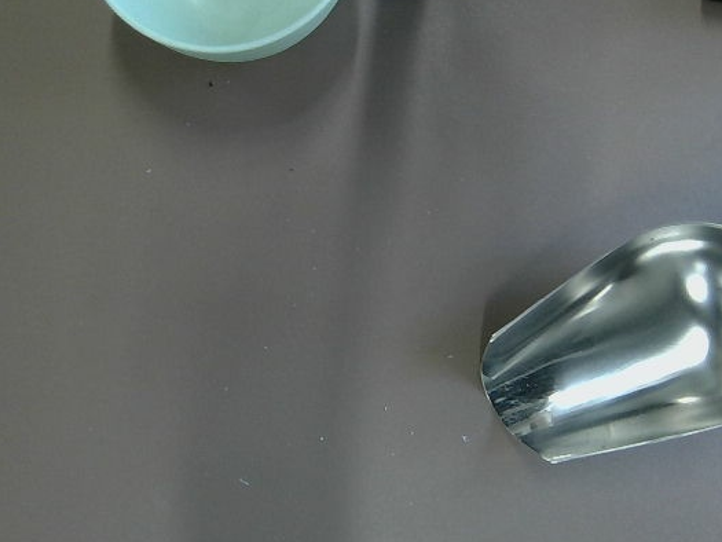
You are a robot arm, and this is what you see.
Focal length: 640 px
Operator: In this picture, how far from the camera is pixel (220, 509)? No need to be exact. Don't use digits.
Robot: thirty-four centimetres
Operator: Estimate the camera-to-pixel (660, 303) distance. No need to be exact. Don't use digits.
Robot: thirty-one centimetres
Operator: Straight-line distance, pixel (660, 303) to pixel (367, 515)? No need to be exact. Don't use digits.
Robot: eighteen centimetres
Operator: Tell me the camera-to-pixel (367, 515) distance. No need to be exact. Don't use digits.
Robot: thirty-three centimetres
